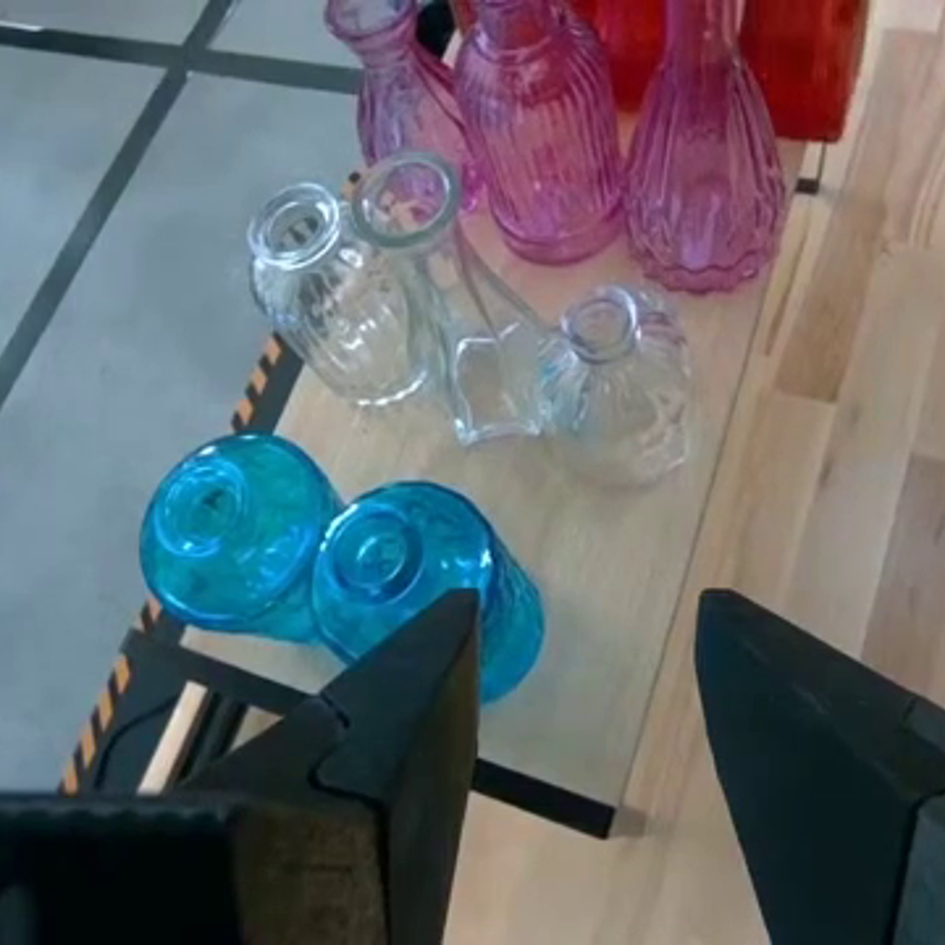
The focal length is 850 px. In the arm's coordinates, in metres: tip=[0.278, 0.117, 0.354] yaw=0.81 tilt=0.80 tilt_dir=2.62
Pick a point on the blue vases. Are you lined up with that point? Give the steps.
Blue vases: at (334, 552)
Spot straight below the gripper: (712, 801)
Error right in the image ≈ -0.095 m
Error up in the image ≈ 0.056 m
Image right, in the arm's axes = (cos(yaw), sin(yaw)) = (cos(0.81), sin(0.81)) = (0.689, 0.724)
Image up, in the arm's axes = (-sin(yaw), cos(yaw)) = (-0.724, 0.689)
Move = error right × image right + error up × image up = -0.095 × (0.689, 0.724) + 0.056 × (-0.724, 0.689) = (-0.106, -0.030) m
Goal = tip + move = (0.278, 0.117) + (-0.106, -0.030) = (0.172, 0.087) m
Length of the move = √((-0.106)² + (-0.030)²) = 0.110 m
Lined up (within 0.02 m)? 0.110 ≥ 0.02, so no
